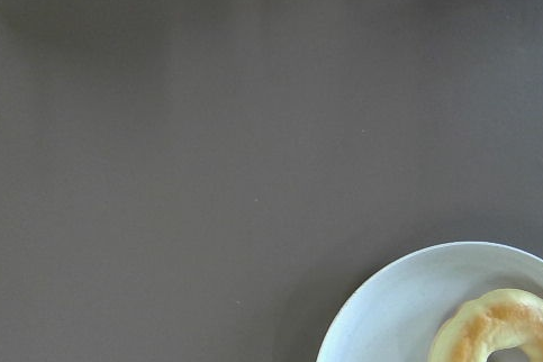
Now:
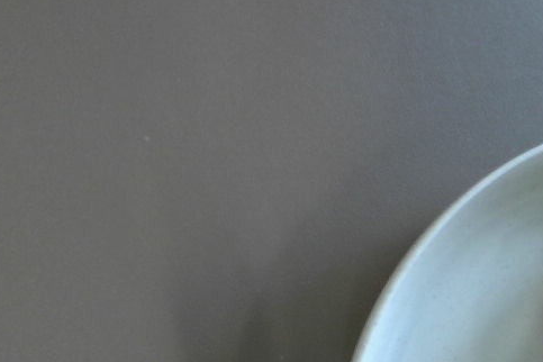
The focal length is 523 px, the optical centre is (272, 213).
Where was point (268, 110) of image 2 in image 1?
[312, 187]
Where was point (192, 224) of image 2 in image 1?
[265, 234]
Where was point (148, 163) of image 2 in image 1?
[251, 202]
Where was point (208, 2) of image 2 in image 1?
[295, 129]
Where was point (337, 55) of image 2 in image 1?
[353, 166]
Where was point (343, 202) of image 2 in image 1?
[339, 238]
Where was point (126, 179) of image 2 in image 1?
[240, 207]
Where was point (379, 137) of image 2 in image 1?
[364, 210]
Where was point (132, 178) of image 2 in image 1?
[242, 207]
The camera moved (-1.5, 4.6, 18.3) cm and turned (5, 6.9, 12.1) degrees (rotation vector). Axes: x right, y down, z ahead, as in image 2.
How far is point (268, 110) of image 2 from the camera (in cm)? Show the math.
Same point in image 1: (312, 187)
Lens distortion: small
Without the rotation = (312, 187) rotated by (-5, -6.9, -12.1) degrees = (248, 231)
Disparity in y = 231 - 110 = 121 px
Pixels from centre = 231 - 213 = 18 px
Depth = (focal length × move down - pixels from centre × move ahead) / disparity = (523 × 4.6 - 18 × 18.3) / 121 = (2405.8 - 329.4) / 121 = 2076.4 / 121 = 17.2 cm
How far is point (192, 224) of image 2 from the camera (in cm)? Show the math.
Same point in image 1: (265, 234)
Lens distortion: small
Without the rotation = (265, 234) rotated by (-5, -6.9, -12.1) degrees = (211, 288)
Disparity in y = 288 - 224 = 64 px
Pixels from centre = 288 - 213 = 75 px
Depth = (focal length × move down - pixels from centre × move ahead) / disparity = (523 × 4.6 - 75 × 18.3) / 64 = (2405.8 - 1372.5) / 64 = 1033.3 / 64 = 16.1 cm
